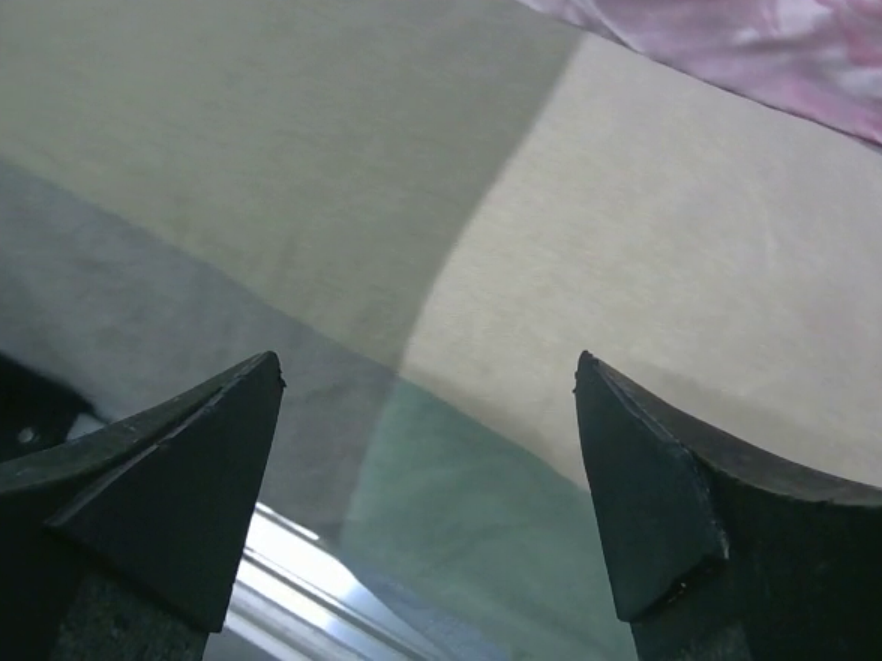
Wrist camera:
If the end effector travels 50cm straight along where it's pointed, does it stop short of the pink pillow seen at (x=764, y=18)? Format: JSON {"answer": false}
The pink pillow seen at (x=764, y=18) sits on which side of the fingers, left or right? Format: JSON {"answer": "right"}
